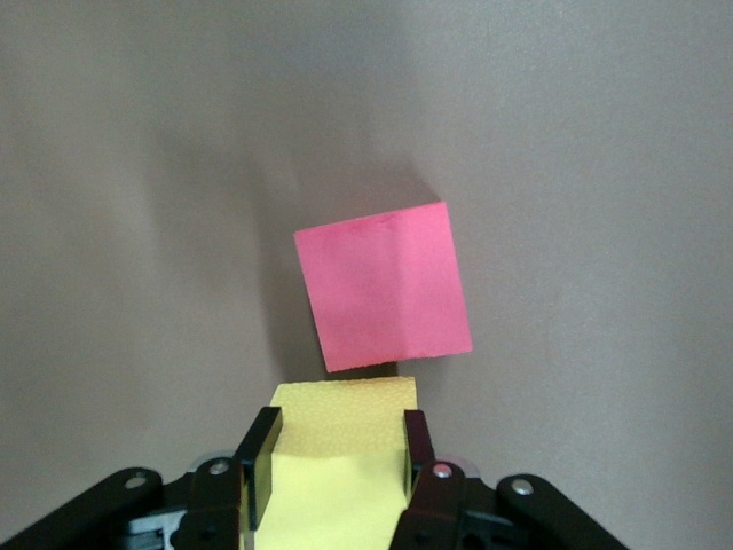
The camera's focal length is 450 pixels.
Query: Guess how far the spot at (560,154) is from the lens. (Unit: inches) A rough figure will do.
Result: about 8 in
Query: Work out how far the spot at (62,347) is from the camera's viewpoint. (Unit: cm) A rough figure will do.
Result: about 27 cm
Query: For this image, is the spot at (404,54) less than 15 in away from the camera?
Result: yes
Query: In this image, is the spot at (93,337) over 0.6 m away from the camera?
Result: no
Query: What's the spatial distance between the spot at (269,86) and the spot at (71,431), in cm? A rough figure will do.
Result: about 25 cm
